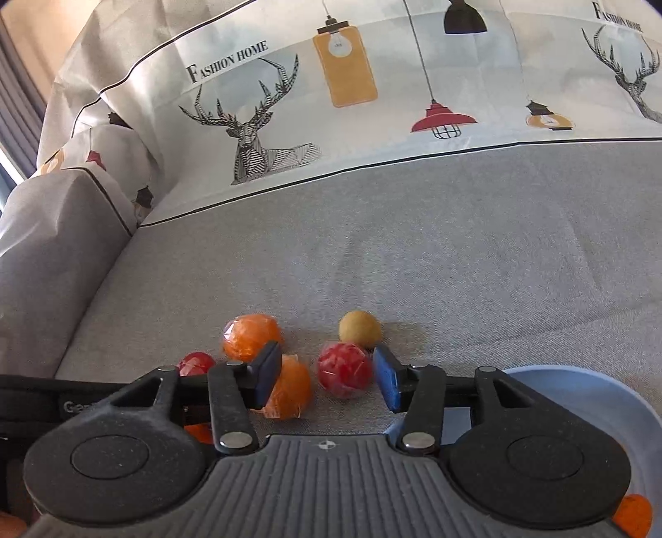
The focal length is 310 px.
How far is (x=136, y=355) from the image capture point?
0.247 m

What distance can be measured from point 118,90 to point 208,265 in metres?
0.378

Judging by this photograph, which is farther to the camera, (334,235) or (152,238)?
(152,238)

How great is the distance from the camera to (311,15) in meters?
0.292

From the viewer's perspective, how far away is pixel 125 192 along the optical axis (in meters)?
0.387

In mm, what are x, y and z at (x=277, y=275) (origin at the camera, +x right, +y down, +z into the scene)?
(-42, -2, 256)

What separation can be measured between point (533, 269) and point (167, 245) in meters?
0.380

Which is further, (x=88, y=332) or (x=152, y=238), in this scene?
(x=152, y=238)

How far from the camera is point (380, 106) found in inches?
13.70

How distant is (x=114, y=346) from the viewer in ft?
0.863

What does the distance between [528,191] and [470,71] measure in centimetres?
20.6

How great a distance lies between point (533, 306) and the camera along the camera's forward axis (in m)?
0.167

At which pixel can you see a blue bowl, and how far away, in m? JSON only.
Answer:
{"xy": [579, 397], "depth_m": 0.109}

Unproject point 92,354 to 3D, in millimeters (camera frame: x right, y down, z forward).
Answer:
(-262, 85, 264)

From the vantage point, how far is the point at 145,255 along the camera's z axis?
0.347m

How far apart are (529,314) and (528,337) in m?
0.016

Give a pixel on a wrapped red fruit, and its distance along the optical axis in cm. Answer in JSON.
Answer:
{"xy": [344, 369], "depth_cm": 16.5}

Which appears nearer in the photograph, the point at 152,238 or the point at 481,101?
the point at 481,101

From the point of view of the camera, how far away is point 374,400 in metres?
0.170
